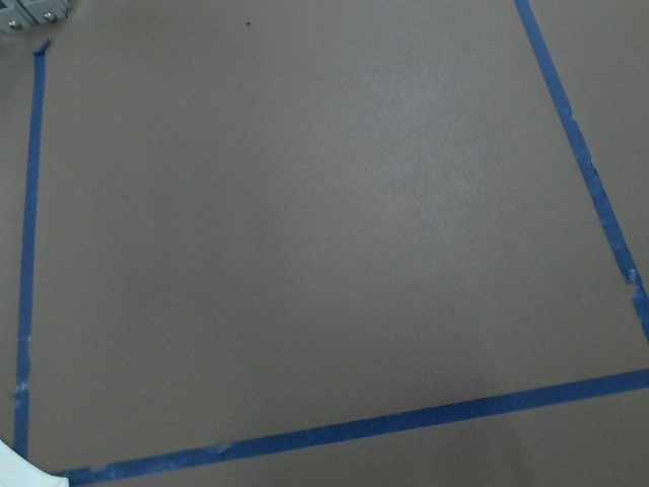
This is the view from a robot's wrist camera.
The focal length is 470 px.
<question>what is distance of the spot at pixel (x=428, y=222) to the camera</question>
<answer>31.3 centimeters</answer>
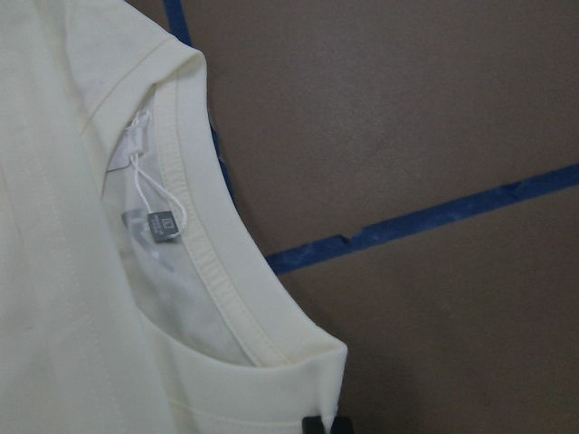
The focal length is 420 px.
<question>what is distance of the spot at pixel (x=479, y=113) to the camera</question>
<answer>21.3 centimeters</answer>
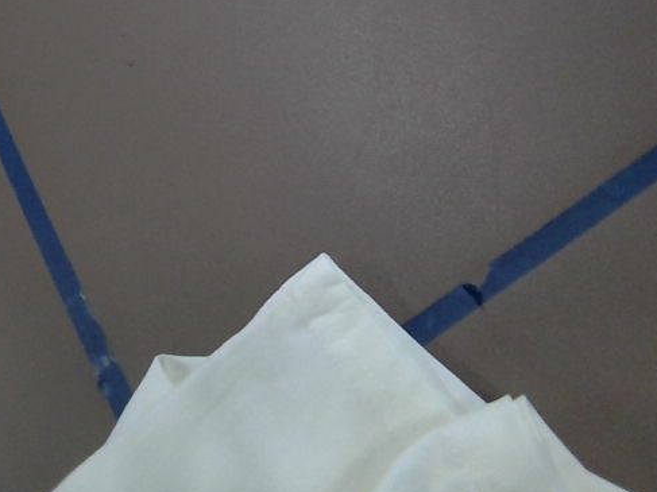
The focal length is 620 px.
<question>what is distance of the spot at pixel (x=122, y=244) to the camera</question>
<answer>25.9 centimeters</answer>
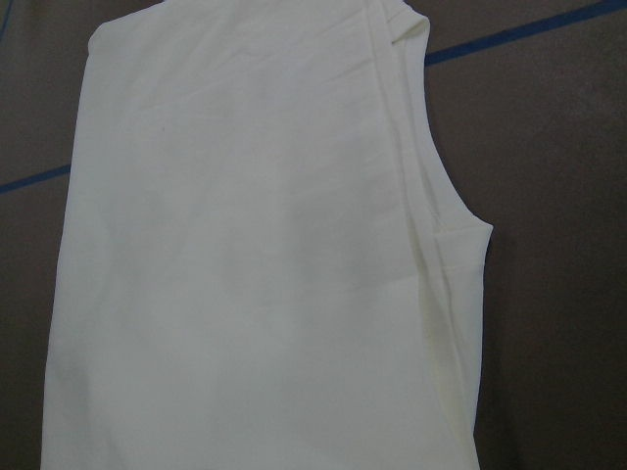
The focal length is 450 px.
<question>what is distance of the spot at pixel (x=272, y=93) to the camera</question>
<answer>36.7 centimeters</answer>
